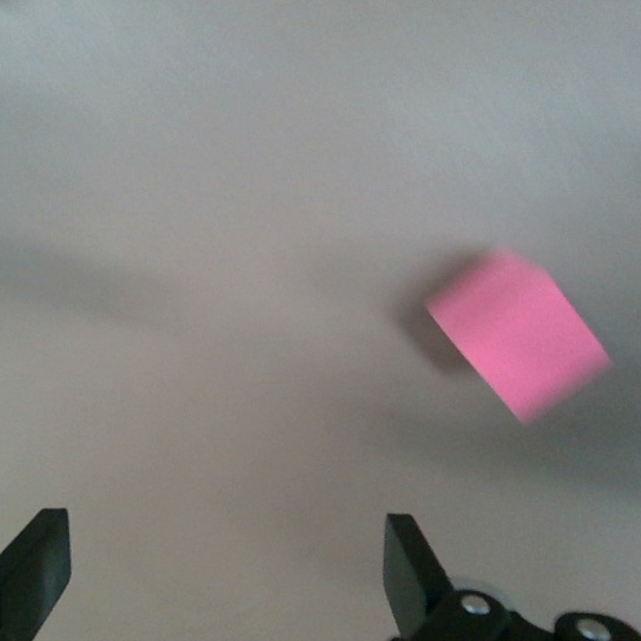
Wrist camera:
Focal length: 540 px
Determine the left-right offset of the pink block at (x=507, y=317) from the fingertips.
14.3 centimeters right
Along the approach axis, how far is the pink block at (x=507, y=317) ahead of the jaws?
13.0 centimeters
